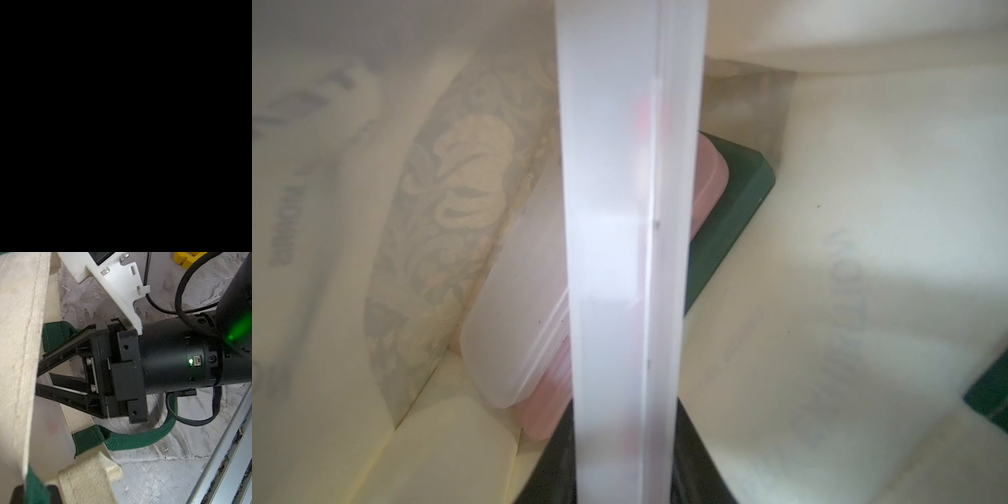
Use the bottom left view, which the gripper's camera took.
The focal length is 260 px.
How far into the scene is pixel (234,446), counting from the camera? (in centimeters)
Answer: About 44.1 cm.
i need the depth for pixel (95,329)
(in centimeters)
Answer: About 20.5 cm.
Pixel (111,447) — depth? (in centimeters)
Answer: About 31.7 cm.
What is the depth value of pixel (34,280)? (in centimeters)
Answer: About 13.7 cm.
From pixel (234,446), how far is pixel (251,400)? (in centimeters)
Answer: About 8.5 cm.
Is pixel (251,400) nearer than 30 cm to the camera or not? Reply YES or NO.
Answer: NO.
